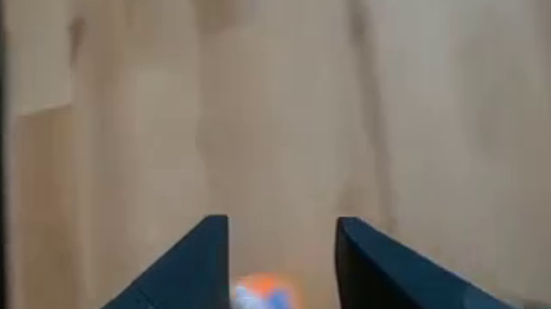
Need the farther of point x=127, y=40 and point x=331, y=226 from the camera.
point x=127, y=40
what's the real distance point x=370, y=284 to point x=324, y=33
235 mm
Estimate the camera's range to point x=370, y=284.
85 mm
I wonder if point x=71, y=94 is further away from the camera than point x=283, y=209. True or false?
true
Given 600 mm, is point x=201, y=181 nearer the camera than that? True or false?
true
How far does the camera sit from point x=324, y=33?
304 mm
